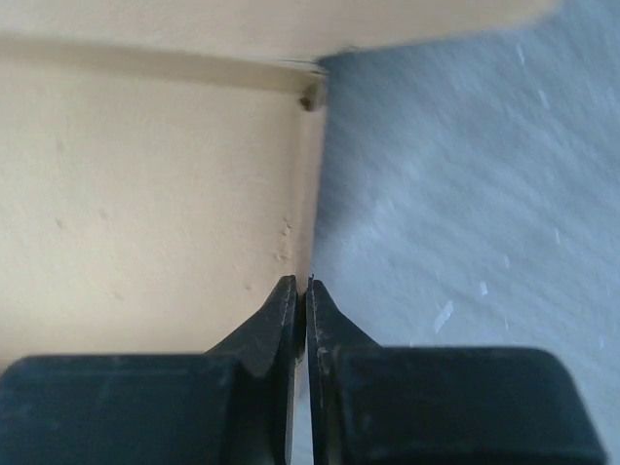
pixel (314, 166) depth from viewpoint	167 mm
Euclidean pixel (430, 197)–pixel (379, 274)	44 mm
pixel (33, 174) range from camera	171 mm
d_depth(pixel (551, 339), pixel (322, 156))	38 mm
